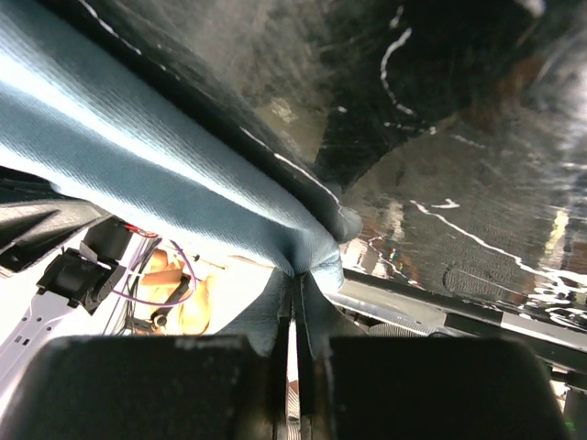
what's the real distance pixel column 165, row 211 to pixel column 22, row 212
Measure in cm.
17.9
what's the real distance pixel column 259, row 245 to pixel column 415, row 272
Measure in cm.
7.8
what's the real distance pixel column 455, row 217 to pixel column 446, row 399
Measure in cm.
5.5
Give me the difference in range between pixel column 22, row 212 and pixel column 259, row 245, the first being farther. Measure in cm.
10.8
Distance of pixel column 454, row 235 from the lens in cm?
8.9
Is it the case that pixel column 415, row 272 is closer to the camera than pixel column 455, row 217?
no
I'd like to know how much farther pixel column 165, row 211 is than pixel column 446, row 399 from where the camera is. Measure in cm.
7.3
